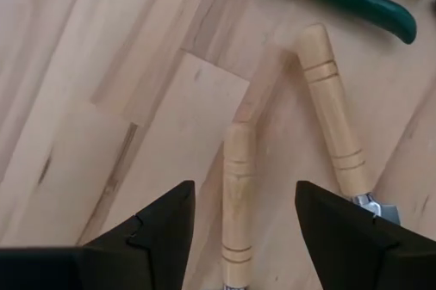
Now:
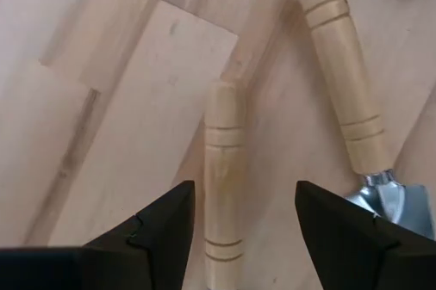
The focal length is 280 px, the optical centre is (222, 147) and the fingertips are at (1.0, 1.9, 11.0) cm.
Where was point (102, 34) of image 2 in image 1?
[140, 80]
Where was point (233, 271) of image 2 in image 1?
[244, 271]
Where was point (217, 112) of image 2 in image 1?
[234, 149]
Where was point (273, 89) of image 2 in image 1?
[278, 125]
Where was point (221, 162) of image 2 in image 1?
[237, 187]
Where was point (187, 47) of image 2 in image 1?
[208, 91]
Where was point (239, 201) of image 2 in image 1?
[250, 217]
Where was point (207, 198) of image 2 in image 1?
[224, 214]
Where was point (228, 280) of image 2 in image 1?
[240, 277]
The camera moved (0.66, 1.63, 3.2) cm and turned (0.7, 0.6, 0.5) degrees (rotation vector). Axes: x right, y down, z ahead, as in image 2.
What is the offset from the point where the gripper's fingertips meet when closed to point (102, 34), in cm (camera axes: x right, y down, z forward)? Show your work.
In image 1: (140, 80)
Lens distortion: small
Without the rotation = (140, 80) rotated by (-0.7, -0.6, -0.5) degrees = (136, 84)
Parallax in y = 84 - 34 = 50 px
Pixels from centre = 84 - 147 = -63 px
Depth = (focal length * move down - pixels from centre * move ahead) / parallax = (280 * 1.63 - (-63) * 3.2) / 50 = (456.4 - (-201.6)) / 50 = 658 / 50 = 13.2 cm
Right of the camera = (x - centre x) * depth / focal length = (102 - 222) * 13.2 / 280 = -5.7 cm
Down from the camera = (y - centre y) * depth / focal length = (34 - 147) * 13.2 / 280 = -5.3 cm
Offset = (right, down, depth) - fingertips = (-5.7, -5.3, 13.2) - (1.0, 1.9, 11.0) = (-6.7, -7.2, 2.2) cm
If I closed now, would that point be between the fingertips? no
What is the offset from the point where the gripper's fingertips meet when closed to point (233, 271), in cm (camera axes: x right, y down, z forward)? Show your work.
In image 1: (244, 271)
Lens distortion: small
Without the rotation = (244, 271) rotated by (-0.7, -0.6, -0.5) degrees = (242, 275)
Parallax in x = 242 - 233 = 9 px, too small to triangulate
Estimated depth: about 12.7 cm
Right of the camera = (x - centre x) * depth / focal length = (233 - 222) * 12.7 / 280 = 0.5 cm
Down from the camera = (y - centre y) * depth / focal length = (271 - 147) * 12.7 / 280 = 5.6 cm
Offset = (right, down, depth) - fingertips = (0.5, 5.6, 12.7) - (1.0, 1.9, 11.0) = (-0.5, 3.7, 1.7) cm
If I closed now, would that point be between the fingertips? no
